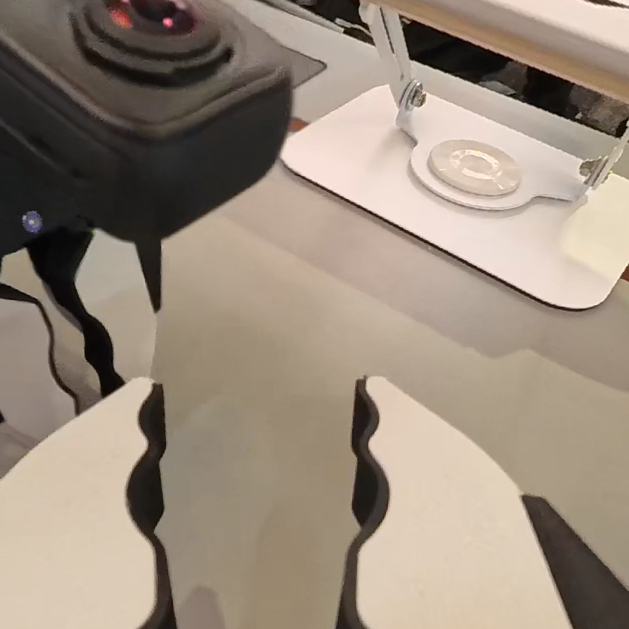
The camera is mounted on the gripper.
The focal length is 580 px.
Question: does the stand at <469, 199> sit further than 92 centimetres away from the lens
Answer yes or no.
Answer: No

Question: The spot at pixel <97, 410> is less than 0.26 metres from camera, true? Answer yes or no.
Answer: Yes

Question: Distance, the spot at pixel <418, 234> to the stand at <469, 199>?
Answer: 5.1 centimetres

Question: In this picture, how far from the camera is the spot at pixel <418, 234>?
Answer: 37.2 centimetres

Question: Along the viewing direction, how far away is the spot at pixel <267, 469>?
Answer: 23.6 centimetres

